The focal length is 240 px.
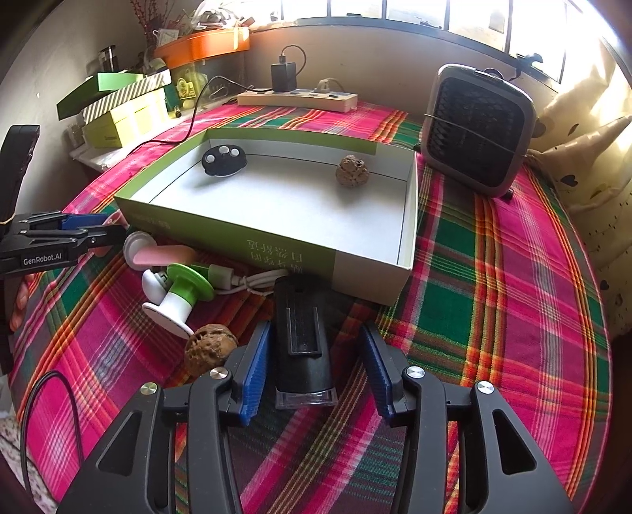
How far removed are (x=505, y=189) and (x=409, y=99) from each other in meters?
0.368

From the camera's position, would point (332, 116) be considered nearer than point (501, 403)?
No

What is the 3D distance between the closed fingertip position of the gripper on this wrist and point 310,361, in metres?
0.032

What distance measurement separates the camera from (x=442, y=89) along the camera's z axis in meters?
0.171

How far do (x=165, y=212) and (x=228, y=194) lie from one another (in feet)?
0.241

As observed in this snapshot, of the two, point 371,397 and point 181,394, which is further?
point 371,397

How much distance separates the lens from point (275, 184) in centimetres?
21.1

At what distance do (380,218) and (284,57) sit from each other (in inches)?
17.34

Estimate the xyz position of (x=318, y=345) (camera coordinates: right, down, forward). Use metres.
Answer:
(0.002, 0.035, 0.101)

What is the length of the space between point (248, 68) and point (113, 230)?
64.4 cm

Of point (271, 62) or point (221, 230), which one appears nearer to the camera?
point (221, 230)

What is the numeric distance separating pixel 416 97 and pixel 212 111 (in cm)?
45.0

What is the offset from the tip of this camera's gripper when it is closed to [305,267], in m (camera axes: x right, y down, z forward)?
(-0.006, -0.036, 0.001)

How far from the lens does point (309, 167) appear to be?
228mm

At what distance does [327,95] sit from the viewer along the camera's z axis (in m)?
0.372

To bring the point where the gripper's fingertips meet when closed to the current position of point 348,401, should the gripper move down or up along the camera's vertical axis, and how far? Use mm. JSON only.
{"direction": "down", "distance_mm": 30}

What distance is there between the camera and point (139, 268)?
136 millimetres

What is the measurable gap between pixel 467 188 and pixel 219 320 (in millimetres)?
268

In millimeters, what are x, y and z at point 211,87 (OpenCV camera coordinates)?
(-272, -470, 475)

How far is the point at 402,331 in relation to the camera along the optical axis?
126mm

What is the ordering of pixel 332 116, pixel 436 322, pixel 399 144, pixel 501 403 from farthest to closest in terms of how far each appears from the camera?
pixel 332 116
pixel 399 144
pixel 436 322
pixel 501 403

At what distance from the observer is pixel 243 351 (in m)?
0.090

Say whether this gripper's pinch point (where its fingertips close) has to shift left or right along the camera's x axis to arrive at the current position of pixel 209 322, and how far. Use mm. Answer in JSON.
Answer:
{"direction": "left", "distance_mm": 62}

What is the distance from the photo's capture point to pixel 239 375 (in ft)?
0.249

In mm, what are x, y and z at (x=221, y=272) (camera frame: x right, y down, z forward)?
(-53, 4, 131)

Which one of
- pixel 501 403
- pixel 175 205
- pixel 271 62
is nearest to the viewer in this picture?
pixel 501 403

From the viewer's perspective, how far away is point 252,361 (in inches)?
3.32
